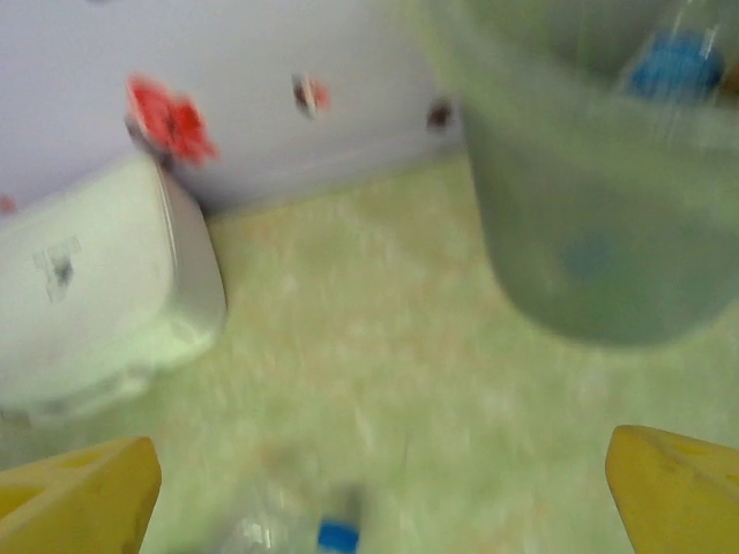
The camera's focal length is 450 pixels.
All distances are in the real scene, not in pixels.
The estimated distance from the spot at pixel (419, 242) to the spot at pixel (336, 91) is 18 cm.
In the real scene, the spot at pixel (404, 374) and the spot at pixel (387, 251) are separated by 13 cm, point to point.
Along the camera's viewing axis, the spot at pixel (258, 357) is 46 cm out.
